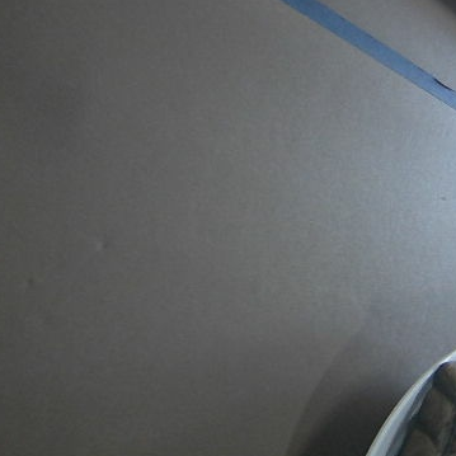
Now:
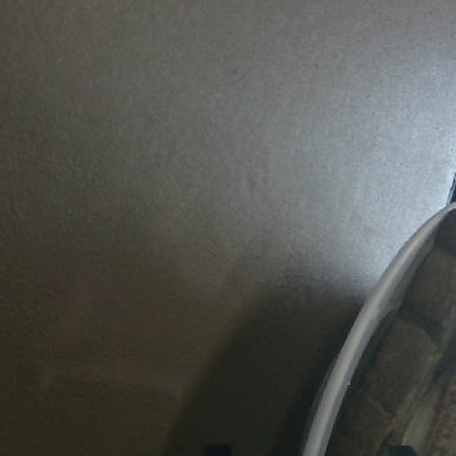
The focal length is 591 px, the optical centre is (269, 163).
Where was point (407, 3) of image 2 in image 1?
[418, 202]
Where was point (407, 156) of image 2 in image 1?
[432, 300]
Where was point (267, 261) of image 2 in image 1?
[323, 399]
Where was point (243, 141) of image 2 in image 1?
[298, 340]
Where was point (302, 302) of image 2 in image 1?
[353, 416]
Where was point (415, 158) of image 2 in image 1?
[441, 297]
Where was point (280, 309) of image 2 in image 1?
[336, 423]
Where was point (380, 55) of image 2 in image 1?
[398, 247]
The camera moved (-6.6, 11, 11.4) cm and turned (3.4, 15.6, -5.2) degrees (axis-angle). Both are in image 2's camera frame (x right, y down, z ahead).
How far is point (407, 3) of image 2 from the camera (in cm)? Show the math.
Match in image 1: (418, 202)
Lens distortion: small
Corrected for the turn = (418, 202) rotated by (-3.4, -15.6, 5.2) degrees = (249, 242)
Shift in y = 242 - 3 = 239 px
Pixels from centre = 242 - 163 = 79 px
Depth = (focal length * move down - pixels from centre * move ahead) / shift = (591 * 11 - 79 * 11.4) / 239 = (6501 - 900.6) / 239 = 5600.4 / 239 = 23.4 cm
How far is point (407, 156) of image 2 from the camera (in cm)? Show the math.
Match in image 1: (432, 300)
Lens distortion: small
Corrected for the turn = (432, 300) rotated by (-3.4, -15.6, 5.2) degrees = (254, 339)
Shift in y = 339 - 156 = 183 px
Pixels from centre = 339 - 163 = 176 px
Depth = (focal length * move down - pixels from centre * move ahead) / shift = (591 * 11 - 176 * 11.4) / 183 = (6501 - 2006.4) / 183 = 4494.6 / 183 = 24.6 cm
